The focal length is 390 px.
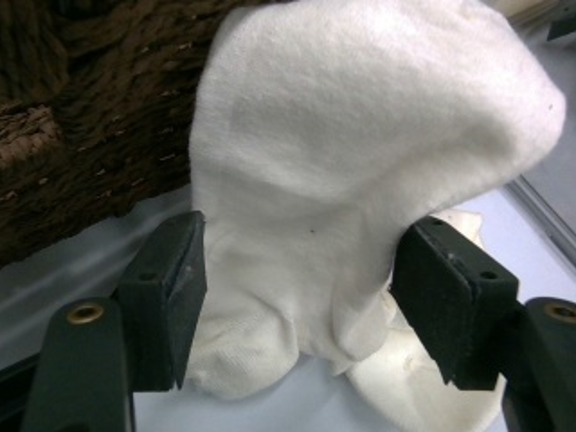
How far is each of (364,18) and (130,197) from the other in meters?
0.10

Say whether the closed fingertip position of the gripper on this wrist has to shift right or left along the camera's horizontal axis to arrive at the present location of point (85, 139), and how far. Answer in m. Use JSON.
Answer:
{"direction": "left", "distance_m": 0.053}

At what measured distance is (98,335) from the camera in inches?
2.36

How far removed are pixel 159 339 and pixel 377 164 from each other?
5.6 centimetres

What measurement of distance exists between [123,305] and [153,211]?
0.09 metres

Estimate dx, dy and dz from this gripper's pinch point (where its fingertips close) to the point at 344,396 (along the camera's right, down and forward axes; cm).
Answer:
(1.9, 6.4, 4.0)

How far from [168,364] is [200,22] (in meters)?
0.07

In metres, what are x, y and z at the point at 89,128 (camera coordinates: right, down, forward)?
(-0.047, -0.021, 0.089)

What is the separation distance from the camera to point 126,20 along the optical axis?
0.07 meters

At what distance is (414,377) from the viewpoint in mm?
166

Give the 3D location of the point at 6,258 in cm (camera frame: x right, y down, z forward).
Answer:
(-9.4, 1.4, 12.3)

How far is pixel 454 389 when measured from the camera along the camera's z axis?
17.0 cm

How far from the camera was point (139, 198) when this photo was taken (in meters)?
0.14

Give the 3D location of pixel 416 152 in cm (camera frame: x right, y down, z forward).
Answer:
(2.6, -1.3, 8.2)

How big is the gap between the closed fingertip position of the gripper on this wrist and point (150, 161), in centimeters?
6.1

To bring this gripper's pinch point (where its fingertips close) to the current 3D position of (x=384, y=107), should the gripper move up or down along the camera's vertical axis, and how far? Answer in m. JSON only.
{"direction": "up", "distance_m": 0.027}

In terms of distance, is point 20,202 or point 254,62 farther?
point 20,202

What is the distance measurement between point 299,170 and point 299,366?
94 millimetres

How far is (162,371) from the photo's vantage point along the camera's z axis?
0.222ft

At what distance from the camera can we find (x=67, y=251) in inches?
5.44

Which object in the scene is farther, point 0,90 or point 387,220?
point 387,220

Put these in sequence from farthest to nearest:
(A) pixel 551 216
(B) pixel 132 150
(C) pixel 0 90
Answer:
(A) pixel 551 216, (B) pixel 132 150, (C) pixel 0 90

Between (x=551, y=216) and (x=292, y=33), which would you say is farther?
(x=551, y=216)

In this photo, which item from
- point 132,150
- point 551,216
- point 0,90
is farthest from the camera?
point 551,216

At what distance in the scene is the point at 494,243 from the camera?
21.3cm

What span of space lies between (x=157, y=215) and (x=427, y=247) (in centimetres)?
11.0

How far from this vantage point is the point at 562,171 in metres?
0.26
